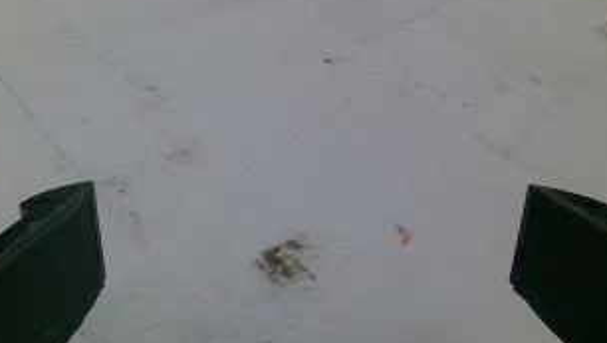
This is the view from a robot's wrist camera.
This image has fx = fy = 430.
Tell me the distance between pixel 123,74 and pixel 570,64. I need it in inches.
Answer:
~13 in
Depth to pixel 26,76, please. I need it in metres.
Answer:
That's 0.22 m.
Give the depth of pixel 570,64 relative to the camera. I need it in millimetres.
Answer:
The depth is 341 mm.
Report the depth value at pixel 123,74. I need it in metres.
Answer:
About 0.24 m.
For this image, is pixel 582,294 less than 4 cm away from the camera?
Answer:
No
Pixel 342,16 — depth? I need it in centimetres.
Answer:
Approximately 34 cm.
